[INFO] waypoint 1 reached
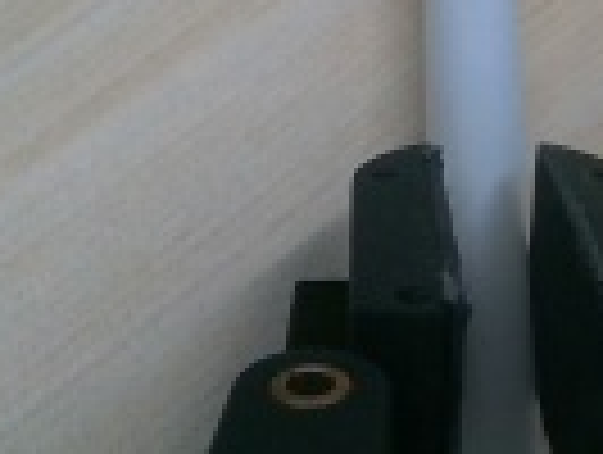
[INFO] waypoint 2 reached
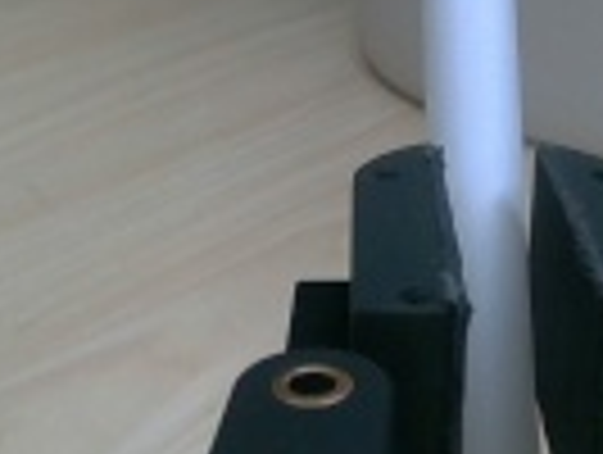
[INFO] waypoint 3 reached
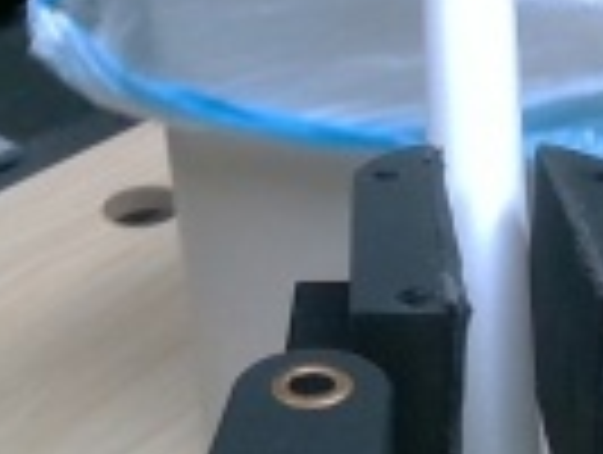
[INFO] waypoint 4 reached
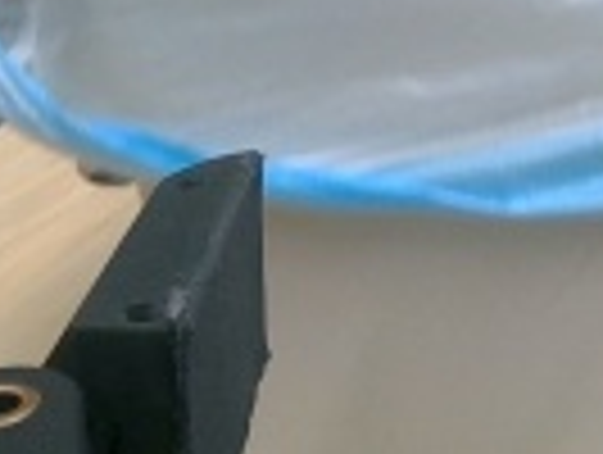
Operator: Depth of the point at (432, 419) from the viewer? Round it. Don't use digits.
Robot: Twenty-eight centimetres.
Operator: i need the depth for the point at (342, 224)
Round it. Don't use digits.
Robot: Twenty-four centimetres.
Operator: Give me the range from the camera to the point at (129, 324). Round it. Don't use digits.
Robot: Seven centimetres.
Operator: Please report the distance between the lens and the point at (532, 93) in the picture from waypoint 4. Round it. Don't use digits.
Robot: Nineteen centimetres.
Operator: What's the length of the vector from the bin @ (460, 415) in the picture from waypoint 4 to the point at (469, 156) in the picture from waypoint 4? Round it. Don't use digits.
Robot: Eleven centimetres.
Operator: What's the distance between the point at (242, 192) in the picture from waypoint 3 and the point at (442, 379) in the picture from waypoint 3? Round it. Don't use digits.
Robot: Twenty-five centimetres.
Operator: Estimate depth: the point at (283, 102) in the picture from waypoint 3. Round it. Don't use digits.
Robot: Twenty-eight centimetres.
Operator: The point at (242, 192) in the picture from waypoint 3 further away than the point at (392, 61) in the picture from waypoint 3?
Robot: Yes.
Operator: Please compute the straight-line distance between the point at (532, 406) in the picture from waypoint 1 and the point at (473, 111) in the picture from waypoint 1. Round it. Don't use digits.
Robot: Three centimetres.
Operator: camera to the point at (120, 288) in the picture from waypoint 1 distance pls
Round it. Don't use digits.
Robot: Twelve centimetres.
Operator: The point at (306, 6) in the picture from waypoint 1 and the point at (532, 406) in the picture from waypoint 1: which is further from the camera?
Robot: The point at (306, 6) in the picture from waypoint 1.
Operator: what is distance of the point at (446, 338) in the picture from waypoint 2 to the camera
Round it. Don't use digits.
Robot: Eight centimetres.
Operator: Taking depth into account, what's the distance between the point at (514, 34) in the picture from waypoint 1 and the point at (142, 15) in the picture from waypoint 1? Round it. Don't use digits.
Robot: Five centimetres.
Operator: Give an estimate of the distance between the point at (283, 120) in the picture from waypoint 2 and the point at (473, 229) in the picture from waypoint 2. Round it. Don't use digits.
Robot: Twenty-seven centimetres.
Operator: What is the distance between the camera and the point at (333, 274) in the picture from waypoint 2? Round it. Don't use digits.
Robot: Thirty-one centimetres.
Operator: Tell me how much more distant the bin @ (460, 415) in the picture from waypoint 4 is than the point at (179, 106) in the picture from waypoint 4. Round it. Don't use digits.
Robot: Seven centimetres.
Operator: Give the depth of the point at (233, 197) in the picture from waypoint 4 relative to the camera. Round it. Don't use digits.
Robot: Nine centimetres.
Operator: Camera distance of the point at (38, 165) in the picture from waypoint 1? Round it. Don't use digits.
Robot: Thirteen centimetres.
